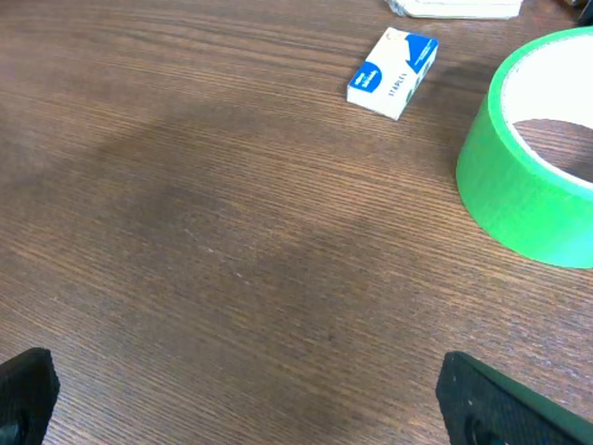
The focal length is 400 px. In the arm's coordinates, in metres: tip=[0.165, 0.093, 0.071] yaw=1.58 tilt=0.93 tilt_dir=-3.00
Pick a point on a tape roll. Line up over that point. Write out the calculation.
Tape roll: at (560, 147)
Going straight down, the gripper lands at: (283, 398)
Error right in the picture ≈ 0.143 m
Error up in the picture ≈ 0.113 m
Picture right, in the arm's axes = (cos(yaw), sin(yaw)) = (cos(1.58), sin(1.58)) = (-0.009, 1.000)
Picture up, in the arm's axes = (-sin(yaw), cos(yaw)) = (-1.000, -0.009)
Move = error right × picture right + error up × picture up = 0.143 × (-0.009, 1.000) + 0.113 × (-1.000, -0.009) = (-0.114, 0.142) m
Goal = tip + move = (0.165, 0.093) + (-0.114, 0.142) = (0.051, 0.235) m
Distance to move = √((-0.114)² + 0.142²) = 0.182 m
Lined up before the move (within 0.02 m)? 0.182 ≥ 0.02, so no
